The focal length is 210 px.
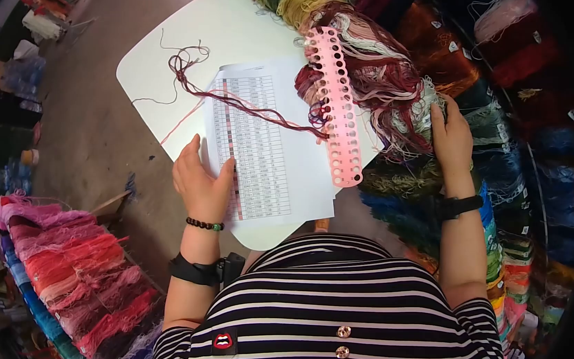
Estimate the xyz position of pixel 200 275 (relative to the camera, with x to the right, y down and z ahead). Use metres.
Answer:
(-0.128, 0.145, 0.280)

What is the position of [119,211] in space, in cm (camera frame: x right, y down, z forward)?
(-127.2, 23.7, 124.6)

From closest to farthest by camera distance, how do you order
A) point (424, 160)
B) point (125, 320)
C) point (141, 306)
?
point (424, 160), point (125, 320), point (141, 306)

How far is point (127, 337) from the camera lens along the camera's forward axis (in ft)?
1.585

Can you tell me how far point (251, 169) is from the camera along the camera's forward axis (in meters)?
0.371

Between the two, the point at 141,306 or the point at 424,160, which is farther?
the point at 141,306

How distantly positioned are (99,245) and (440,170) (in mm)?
1278

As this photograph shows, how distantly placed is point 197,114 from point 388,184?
50.2cm

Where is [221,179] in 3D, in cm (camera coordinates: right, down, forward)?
(-10.3, -0.1, 32.6)

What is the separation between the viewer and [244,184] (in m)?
0.369

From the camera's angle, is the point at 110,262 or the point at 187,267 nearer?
the point at 187,267

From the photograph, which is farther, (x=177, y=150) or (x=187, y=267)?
(x=177, y=150)

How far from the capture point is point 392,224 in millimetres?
780

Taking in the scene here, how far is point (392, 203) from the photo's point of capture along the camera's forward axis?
622 mm

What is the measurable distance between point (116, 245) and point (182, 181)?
3.058 feet

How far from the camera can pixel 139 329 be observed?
555mm

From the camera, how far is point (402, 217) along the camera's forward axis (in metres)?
0.617

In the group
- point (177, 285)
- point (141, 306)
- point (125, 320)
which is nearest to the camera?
point (177, 285)

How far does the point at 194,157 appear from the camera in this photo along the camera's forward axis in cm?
31.5

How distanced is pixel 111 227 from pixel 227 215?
1624mm

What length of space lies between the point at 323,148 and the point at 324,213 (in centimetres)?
11.6

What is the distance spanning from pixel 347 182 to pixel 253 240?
20.0 centimetres

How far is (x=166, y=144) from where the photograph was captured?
360 millimetres
